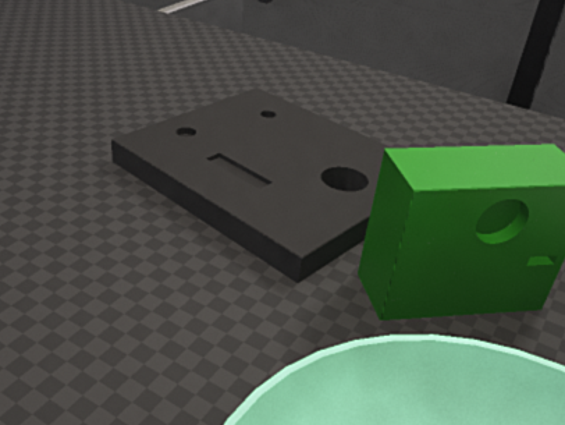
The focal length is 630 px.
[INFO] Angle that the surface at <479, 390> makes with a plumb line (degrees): 39°
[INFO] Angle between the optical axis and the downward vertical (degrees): 56°
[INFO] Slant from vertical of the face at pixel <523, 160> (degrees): 90°
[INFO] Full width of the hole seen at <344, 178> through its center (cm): 2.9 centimeters
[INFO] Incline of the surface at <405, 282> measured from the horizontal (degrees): 90°
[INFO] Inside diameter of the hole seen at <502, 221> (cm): 2.5 centimeters
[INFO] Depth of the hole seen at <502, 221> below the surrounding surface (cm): 0.7 centimeters
